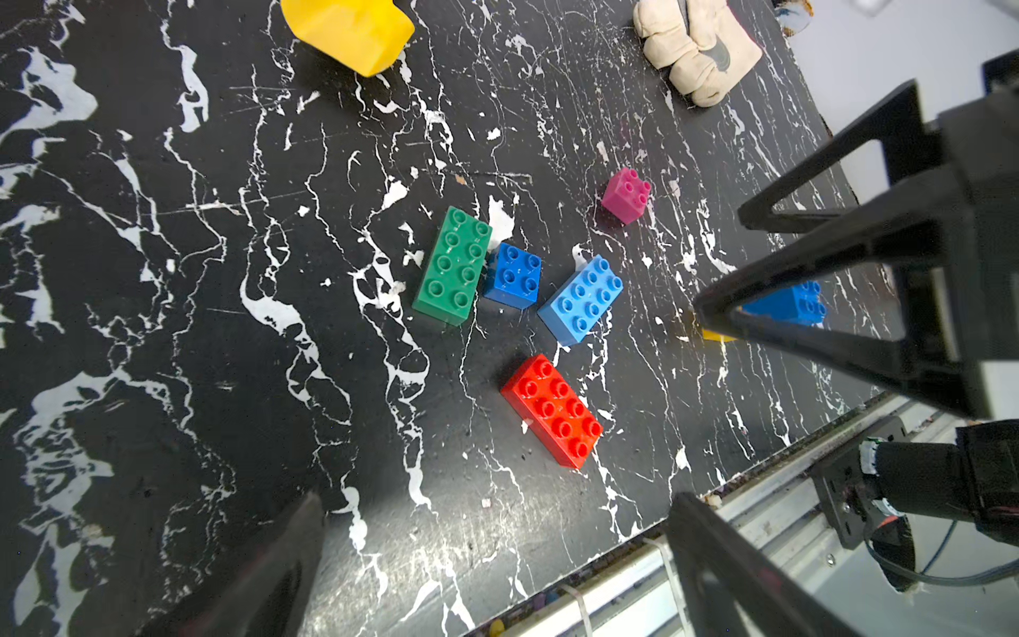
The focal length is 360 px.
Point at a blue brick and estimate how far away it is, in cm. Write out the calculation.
Pixel: (575, 308)
Edge pixels: (565, 284), (600, 317)
Apparent size = √((600 − 565)² + (317 − 284)²) = 48 px
Physical size ≈ 3.3 cm
Depth = focal length × physical size / apparent size = 360 × 3.3 / 48 = 24.8 cm
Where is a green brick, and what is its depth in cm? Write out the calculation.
Pixel: (443, 299)
Edge pixels: (437, 318), (473, 218)
Apparent size = √((473 − 437)² + (318 − 218)²) = 106 px
Physical size ≈ 6.5 cm
Depth = focal length × physical size / apparent size = 360 × 6.5 / 106 = 22.1 cm
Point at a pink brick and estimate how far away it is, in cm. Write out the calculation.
Pixel: (624, 200)
Edge pixels: (609, 180), (644, 210)
Apparent size = √((644 − 609)² + (210 − 180)²) = 46 px
Physical size ≈ 3.7 cm
Depth = focal length × physical size / apparent size = 360 × 3.7 / 46 = 29.0 cm
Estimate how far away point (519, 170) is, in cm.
28.0
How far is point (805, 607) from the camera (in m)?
0.061
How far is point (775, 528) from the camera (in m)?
0.303
